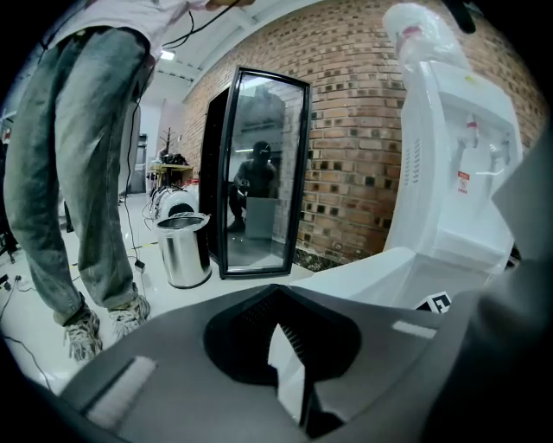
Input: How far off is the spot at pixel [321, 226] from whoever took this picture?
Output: Approximately 71.4 centimeters.
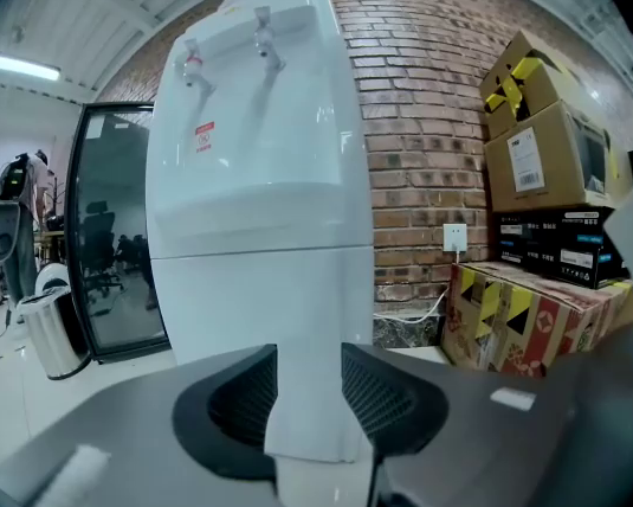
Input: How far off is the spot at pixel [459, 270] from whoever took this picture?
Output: Approximately 43.3 centimeters.
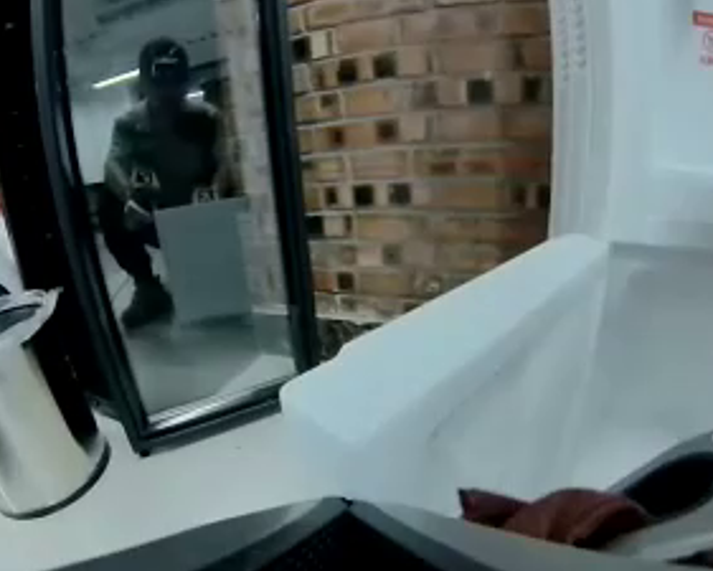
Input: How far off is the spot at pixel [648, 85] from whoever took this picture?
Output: Approximately 21.9 centimeters.
